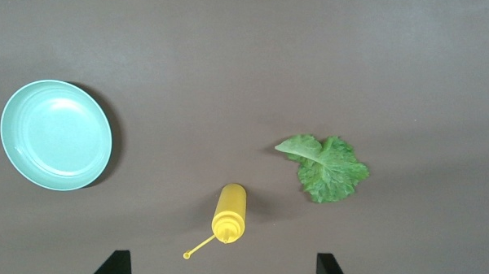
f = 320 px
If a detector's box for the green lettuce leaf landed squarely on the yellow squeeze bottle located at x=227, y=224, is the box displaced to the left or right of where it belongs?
left
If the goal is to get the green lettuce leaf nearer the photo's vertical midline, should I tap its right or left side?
right
